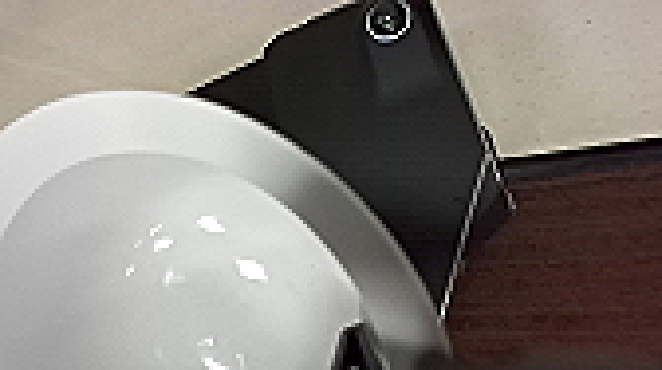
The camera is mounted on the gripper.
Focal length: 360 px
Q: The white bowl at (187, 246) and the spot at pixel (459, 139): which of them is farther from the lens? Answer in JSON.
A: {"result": "spot at pixel (459, 139)"}
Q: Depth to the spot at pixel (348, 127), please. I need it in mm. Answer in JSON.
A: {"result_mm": 428}
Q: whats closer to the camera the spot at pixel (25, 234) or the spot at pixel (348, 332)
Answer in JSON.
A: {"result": "spot at pixel (348, 332)"}
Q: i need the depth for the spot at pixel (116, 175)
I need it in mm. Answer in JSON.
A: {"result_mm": 142}
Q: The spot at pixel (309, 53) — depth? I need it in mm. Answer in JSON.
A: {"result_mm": 460}
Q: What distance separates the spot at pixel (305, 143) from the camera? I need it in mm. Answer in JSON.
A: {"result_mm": 444}
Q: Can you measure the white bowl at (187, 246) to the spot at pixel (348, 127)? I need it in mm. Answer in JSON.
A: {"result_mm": 295}
